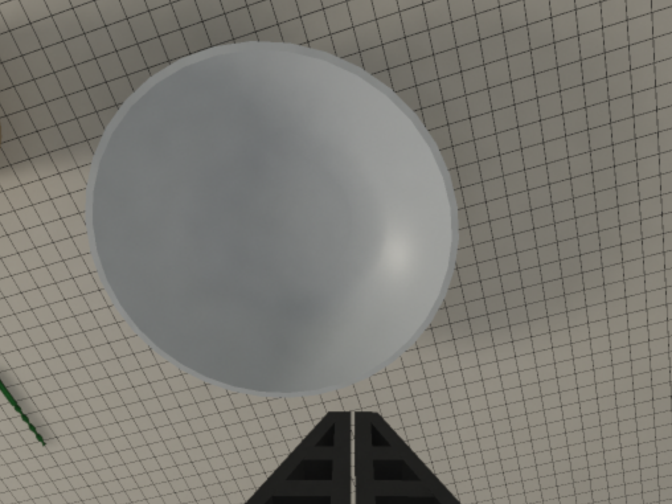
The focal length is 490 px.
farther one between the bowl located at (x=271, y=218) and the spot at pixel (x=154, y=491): The spot at pixel (x=154, y=491)
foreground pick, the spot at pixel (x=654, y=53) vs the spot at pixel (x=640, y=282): The spot at pixel (x=654, y=53)
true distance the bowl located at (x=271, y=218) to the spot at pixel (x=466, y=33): 4.8 inches
